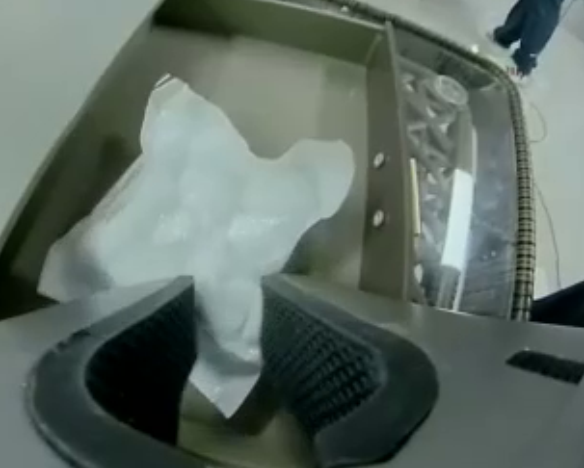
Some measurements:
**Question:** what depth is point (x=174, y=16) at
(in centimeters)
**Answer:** 15.6 centimeters.

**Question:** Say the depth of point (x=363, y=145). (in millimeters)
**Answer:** 175 millimeters.

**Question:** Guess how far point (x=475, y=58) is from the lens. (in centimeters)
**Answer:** 22.9 centimeters.

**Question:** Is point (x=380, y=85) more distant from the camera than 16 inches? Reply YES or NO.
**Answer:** NO.

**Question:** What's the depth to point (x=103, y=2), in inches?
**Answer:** 4.2 inches.

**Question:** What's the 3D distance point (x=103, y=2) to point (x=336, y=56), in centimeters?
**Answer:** 16.5 centimeters.

